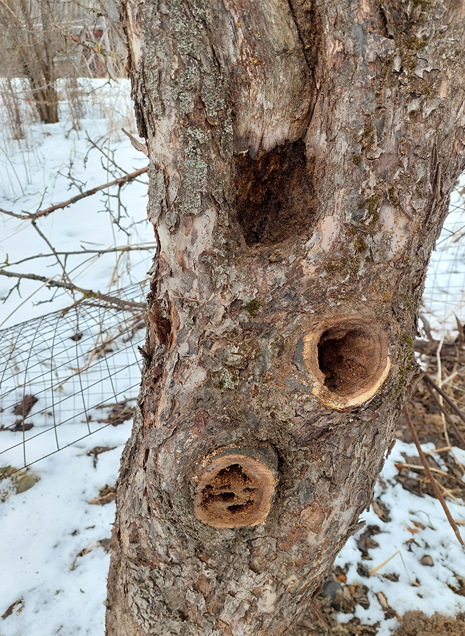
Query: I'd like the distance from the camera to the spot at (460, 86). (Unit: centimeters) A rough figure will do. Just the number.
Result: 44
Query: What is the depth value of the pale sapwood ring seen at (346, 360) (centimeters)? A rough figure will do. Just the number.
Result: 49
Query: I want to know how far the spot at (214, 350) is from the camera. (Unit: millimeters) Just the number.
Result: 500
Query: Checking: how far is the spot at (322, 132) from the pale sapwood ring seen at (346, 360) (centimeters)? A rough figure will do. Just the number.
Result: 20
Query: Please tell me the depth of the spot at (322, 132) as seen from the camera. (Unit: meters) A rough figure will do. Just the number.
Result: 0.47
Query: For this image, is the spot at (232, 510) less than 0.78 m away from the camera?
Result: yep
